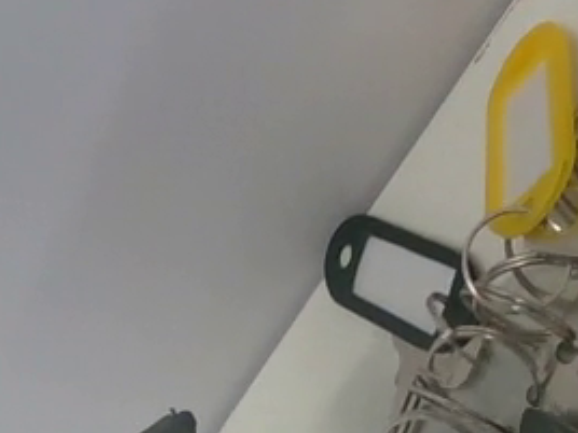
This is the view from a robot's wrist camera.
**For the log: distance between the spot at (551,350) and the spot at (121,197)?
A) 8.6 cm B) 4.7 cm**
A

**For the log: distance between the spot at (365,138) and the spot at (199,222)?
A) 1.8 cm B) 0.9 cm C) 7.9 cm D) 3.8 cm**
D

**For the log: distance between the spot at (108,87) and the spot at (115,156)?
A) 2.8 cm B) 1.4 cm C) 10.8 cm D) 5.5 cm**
B

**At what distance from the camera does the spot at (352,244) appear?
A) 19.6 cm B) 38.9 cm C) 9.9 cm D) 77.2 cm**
A

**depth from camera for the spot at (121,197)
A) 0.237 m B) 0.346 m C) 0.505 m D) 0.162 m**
D

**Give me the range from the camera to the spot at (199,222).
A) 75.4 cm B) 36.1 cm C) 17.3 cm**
C

